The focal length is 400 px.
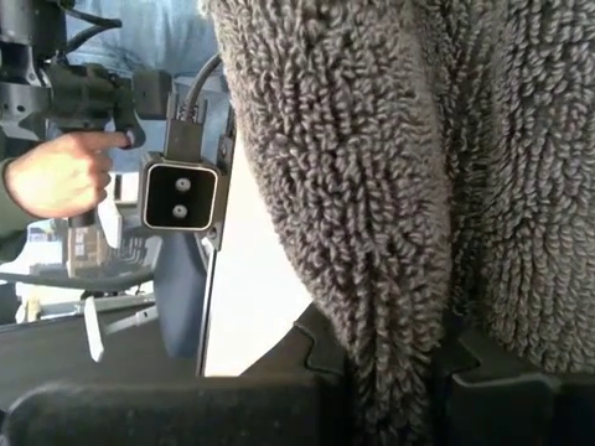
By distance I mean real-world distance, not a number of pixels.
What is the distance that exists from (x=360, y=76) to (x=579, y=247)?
0.218 ft

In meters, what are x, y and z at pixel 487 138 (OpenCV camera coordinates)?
(0.046, -0.021, 0.094)

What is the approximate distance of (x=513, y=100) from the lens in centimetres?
9.0

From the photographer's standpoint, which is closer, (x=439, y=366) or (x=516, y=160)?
(x=439, y=366)

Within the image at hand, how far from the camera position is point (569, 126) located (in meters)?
0.09

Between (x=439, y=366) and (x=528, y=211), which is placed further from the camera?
(x=528, y=211)

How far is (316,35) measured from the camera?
0.07m

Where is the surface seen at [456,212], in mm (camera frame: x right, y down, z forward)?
(40, -3, 99)

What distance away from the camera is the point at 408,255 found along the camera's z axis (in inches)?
2.74

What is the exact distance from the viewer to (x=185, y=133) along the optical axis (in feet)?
0.89

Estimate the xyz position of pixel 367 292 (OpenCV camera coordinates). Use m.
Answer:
(0.012, 0.012, 0.068)

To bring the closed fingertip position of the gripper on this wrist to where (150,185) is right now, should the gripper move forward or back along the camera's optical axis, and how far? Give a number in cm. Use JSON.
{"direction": "forward", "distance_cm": 16.0}

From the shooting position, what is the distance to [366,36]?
0.07 meters

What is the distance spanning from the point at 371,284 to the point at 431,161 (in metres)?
0.03

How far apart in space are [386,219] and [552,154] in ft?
0.16

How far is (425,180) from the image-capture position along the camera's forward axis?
7.2 centimetres

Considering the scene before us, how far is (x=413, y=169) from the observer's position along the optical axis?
71mm

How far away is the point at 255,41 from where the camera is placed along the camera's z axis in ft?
0.24

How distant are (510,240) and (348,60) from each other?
2.31 inches

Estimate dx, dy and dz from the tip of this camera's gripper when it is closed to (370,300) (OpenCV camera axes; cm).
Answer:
(-0.8, -0.6, -4.0)

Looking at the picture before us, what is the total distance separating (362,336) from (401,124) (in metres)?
0.04

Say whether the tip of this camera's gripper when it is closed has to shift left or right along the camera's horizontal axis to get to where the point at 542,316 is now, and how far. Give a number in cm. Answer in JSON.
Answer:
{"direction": "right", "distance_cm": 3.9}

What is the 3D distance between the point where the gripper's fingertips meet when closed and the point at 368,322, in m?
0.04

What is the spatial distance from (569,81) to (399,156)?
0.05 m
